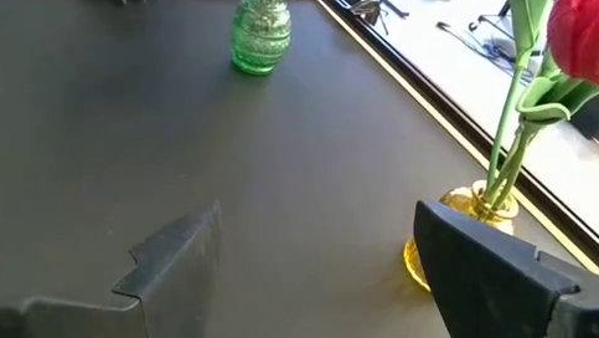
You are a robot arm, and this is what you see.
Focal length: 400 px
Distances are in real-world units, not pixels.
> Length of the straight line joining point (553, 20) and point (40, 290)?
30.9 cm.
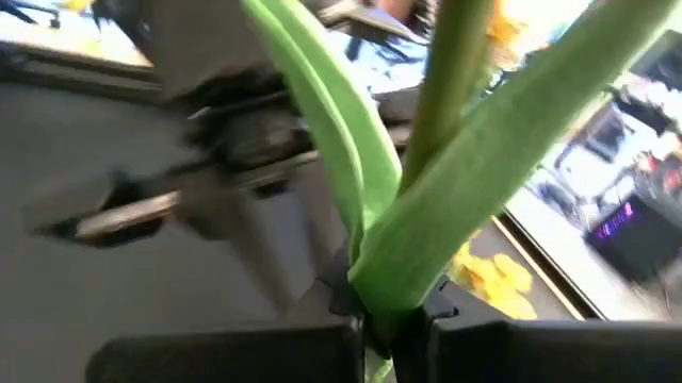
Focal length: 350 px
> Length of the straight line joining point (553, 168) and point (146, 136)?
379.3 cm.
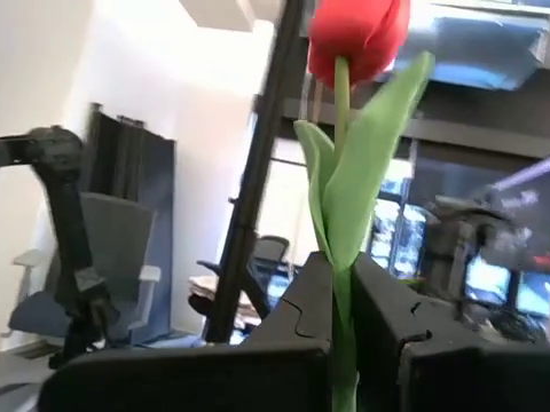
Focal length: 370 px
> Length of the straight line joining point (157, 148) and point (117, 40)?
81.6 cm.
